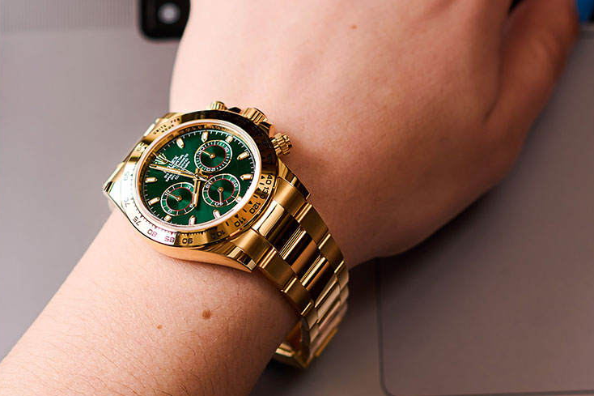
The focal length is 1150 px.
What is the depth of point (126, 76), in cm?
30.8
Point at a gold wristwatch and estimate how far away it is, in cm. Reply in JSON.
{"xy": [237, 212], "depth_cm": 25.1}
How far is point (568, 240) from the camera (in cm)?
29.2
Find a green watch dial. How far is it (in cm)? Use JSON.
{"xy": [197, 176], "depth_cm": 25.8}
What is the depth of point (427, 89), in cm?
27.9
